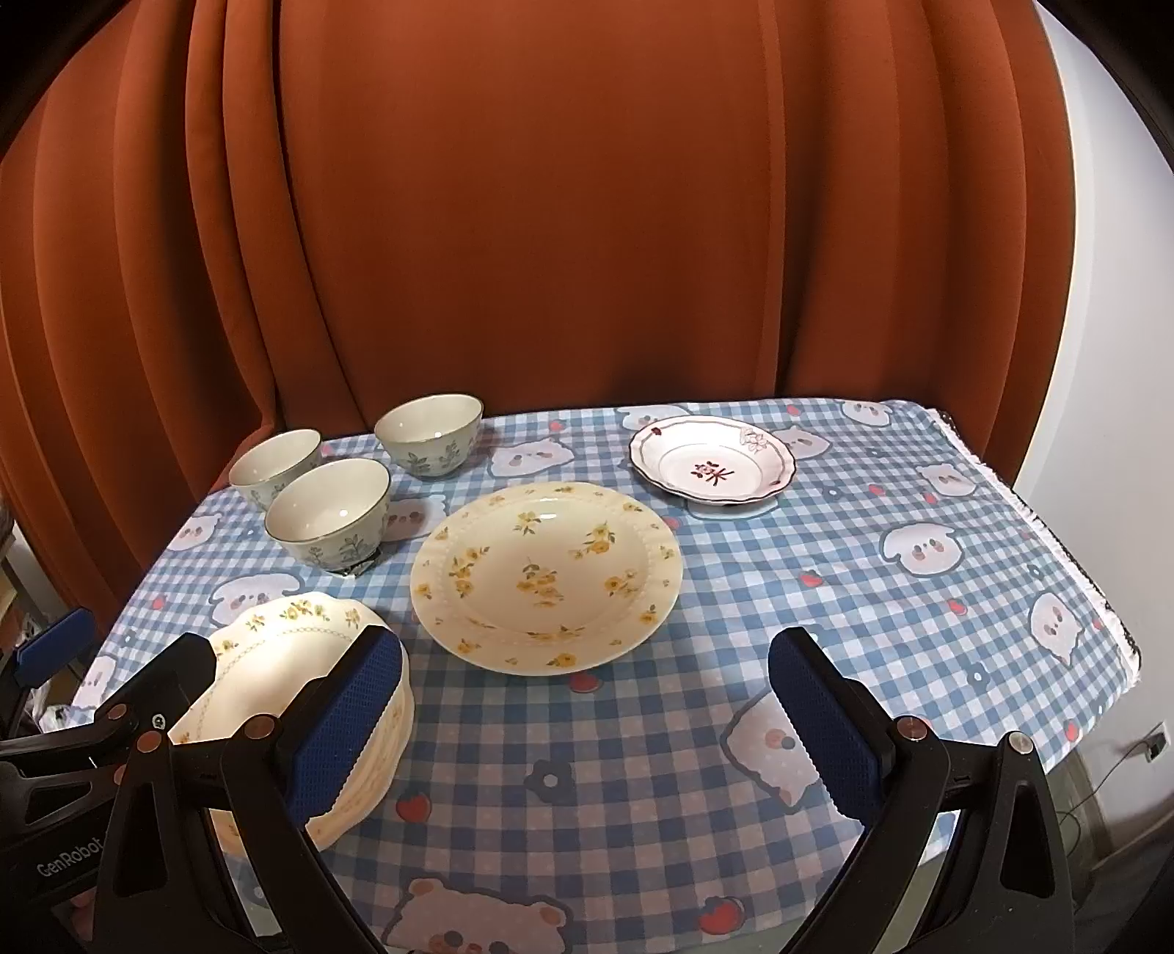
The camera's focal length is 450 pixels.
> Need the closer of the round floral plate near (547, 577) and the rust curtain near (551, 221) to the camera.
round floral plate
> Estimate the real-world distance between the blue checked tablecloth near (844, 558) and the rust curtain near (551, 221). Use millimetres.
482
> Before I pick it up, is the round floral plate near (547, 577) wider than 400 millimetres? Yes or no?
No.
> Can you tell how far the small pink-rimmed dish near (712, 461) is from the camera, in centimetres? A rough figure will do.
49
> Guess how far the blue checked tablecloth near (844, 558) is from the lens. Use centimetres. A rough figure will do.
37
